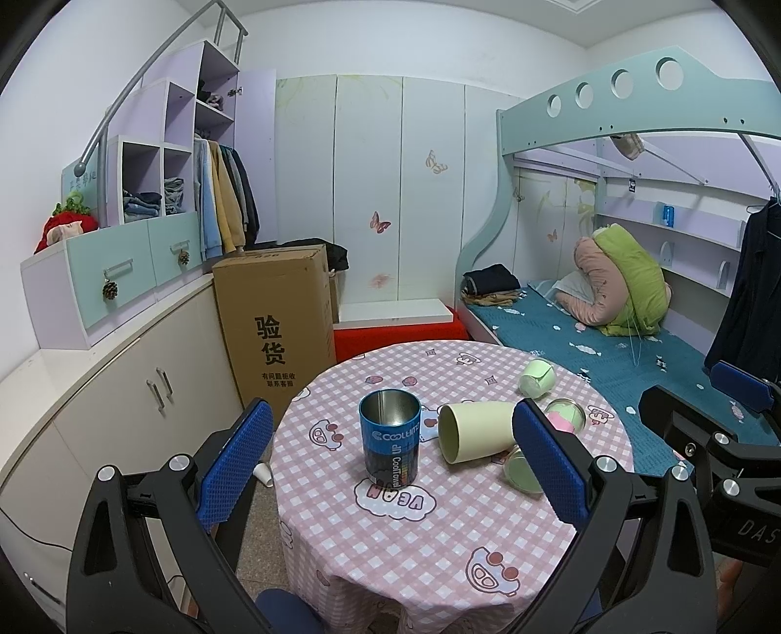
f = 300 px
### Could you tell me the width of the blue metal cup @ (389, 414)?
2.3 in.

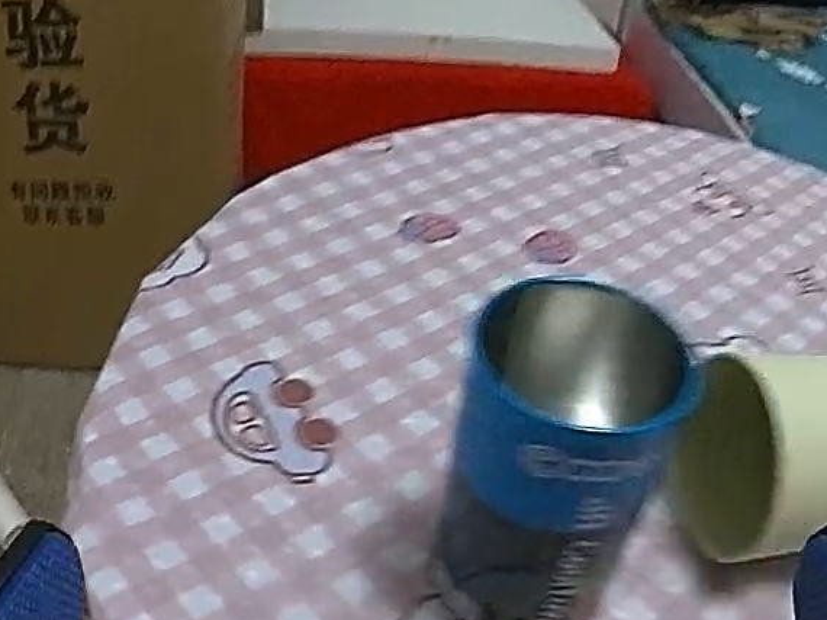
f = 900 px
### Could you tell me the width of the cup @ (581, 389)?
2.3 in.

